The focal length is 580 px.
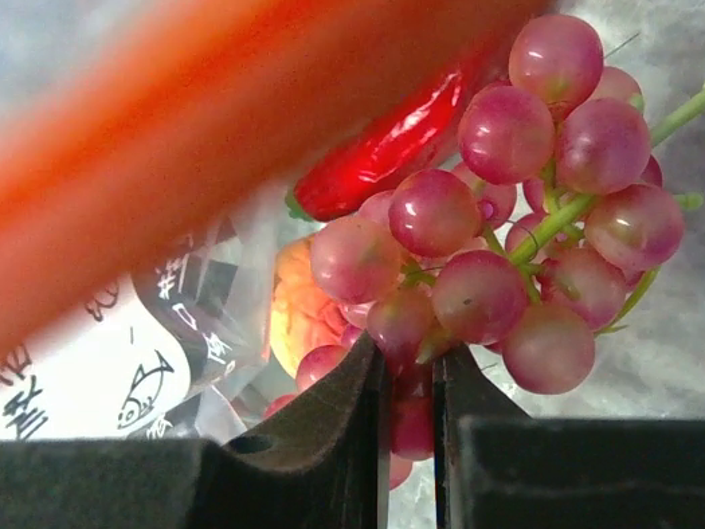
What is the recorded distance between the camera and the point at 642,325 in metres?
0.16

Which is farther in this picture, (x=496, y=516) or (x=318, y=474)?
(x=318, y=474)

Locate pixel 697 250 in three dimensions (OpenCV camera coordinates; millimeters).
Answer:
(92, -4, 143)

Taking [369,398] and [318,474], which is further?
[369,398]

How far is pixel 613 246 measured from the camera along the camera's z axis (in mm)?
117

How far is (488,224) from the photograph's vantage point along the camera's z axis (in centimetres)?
13.1

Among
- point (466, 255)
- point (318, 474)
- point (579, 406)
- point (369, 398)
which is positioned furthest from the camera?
point (579, 406)

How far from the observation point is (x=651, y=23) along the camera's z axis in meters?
0.14

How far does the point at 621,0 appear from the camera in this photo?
0.458ft

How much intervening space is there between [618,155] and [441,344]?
53mm

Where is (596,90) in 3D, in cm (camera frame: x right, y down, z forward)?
(5.4, -3.8, 12.2)

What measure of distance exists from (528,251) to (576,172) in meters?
0.02

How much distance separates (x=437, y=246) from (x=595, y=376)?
0.10 metres

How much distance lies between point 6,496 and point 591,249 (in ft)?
0.38

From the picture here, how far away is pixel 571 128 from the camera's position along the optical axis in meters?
0.11

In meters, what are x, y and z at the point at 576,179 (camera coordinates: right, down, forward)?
(0.047, -0.018, 0.116)

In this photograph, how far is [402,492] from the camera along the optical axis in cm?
31.1

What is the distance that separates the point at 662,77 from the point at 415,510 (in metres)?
0.25

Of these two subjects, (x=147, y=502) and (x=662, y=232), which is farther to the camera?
(x=662, y=232)

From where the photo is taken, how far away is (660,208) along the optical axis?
0.370 ft

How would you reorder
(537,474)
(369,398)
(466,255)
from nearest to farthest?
1. (537,474)
2. (369,398)
3. (466,255)

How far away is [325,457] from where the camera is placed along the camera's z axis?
6.5cm
